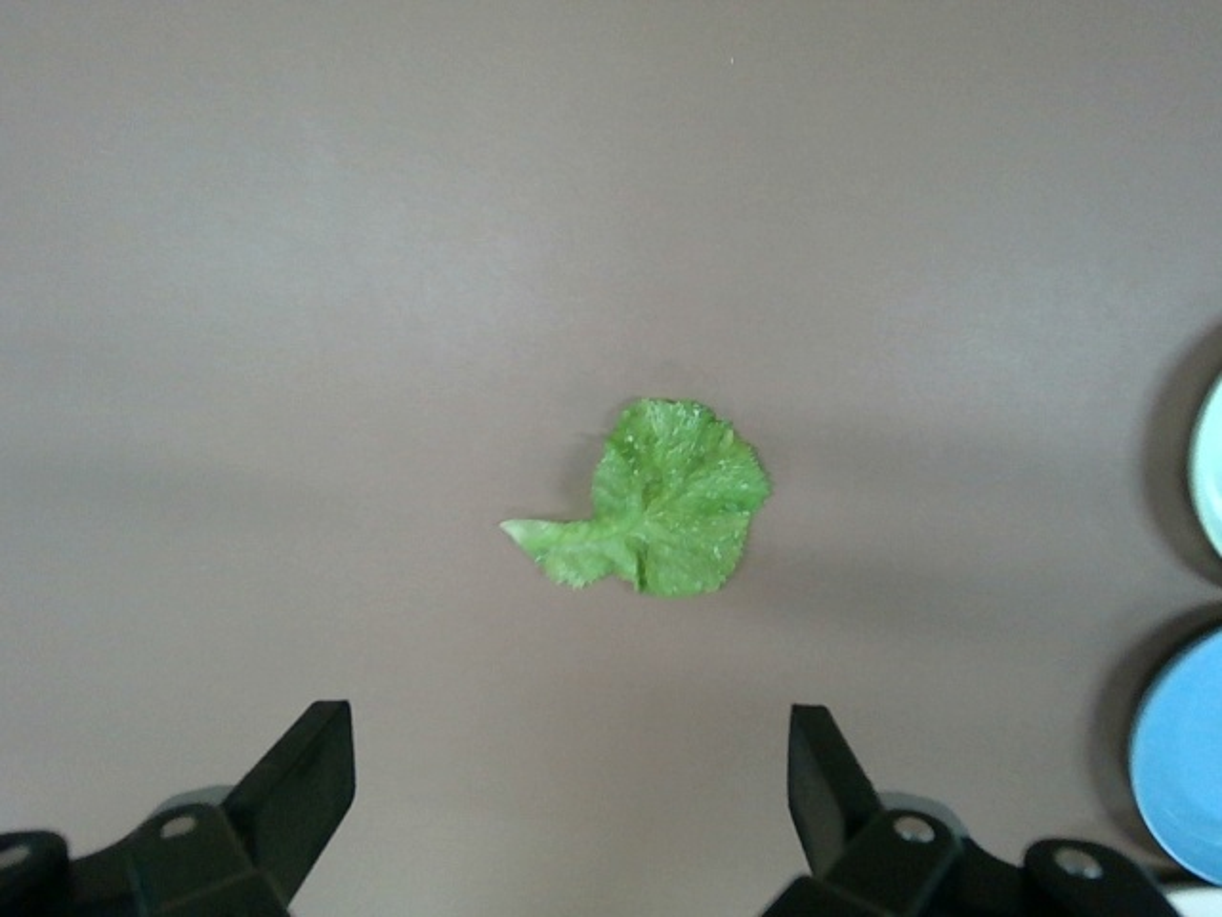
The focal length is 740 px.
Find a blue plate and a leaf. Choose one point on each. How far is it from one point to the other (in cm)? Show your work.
Blue plate: at (1175, 755), depth ≈ 49.3 cm
Leaf: at (659, 501), depth ≈ 47.9 cm
Offset across the image ≈ 38.8 cm
Depth offset = 49.3 - 47.9 = 1.4 cm
Straight-line distance = sqrt(offset across the image^2 + depth offset^2) = sqrt(38.8^2 + 1.4^2) = 38.8 cm
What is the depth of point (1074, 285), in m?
0.456
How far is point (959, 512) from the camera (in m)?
0.481
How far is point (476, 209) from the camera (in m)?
0.458
